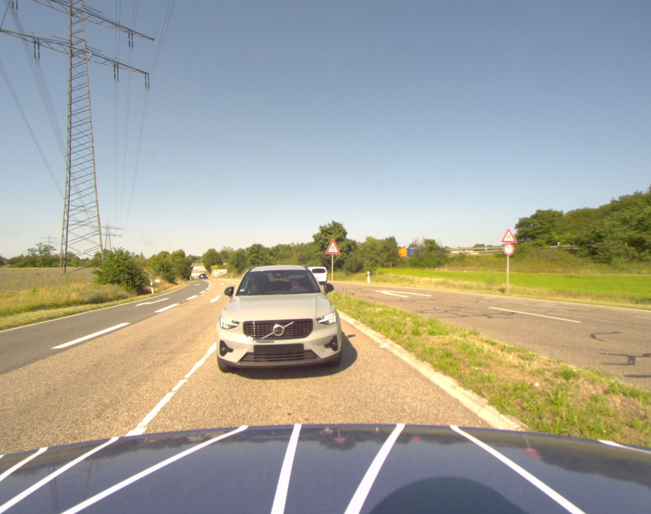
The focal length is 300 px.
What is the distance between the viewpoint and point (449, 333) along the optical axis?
6.86m

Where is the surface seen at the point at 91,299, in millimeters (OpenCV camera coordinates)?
(-13934, 2524, 16752)

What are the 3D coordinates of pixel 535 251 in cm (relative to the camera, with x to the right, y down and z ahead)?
(3614, -81, 5687)

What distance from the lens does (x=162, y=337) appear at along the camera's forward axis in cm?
761

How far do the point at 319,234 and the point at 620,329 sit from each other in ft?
134

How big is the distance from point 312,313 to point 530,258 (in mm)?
60044

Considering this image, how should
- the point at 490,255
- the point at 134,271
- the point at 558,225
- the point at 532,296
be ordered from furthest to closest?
the point at 558,225, the point at 490,255, the point at 134,271, the point at 532,296

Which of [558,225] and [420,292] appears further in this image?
[558,225]

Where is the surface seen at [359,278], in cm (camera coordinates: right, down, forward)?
(396, 266, 3801)

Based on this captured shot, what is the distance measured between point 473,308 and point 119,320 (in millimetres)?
13079

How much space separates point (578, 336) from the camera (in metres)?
7.12

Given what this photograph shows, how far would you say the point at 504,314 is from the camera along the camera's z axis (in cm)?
1007

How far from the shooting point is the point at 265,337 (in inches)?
143

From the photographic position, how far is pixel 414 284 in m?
27.0

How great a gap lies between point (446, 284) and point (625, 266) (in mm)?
30656

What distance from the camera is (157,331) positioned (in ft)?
27.4

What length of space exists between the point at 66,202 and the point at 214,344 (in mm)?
62710

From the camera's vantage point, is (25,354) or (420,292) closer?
(25,354)

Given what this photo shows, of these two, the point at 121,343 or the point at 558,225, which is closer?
the point at 121,343

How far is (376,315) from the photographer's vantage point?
9.54 metres

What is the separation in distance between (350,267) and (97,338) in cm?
3619

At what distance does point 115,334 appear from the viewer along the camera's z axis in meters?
8.02

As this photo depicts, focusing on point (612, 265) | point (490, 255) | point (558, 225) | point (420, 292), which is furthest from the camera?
point (558, 225)
